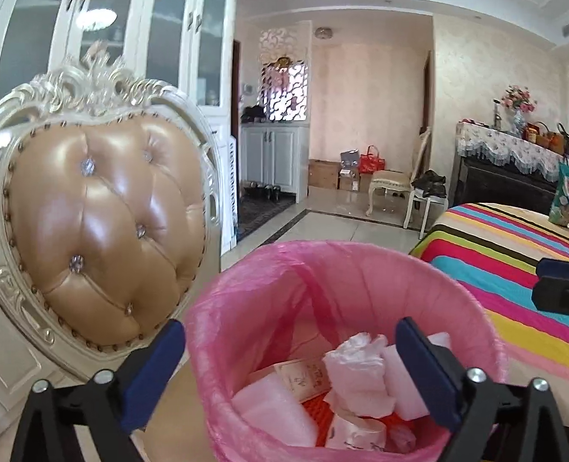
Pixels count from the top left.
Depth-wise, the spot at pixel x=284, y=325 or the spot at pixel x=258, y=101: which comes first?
the spot at pixel x=284, y=325
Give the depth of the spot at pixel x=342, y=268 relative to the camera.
27 cm
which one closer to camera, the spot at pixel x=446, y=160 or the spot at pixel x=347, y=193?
the spot at pixel x=446, y=160
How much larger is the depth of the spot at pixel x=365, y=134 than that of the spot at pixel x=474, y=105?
181 cm
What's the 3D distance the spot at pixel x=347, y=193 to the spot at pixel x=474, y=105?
220 cm
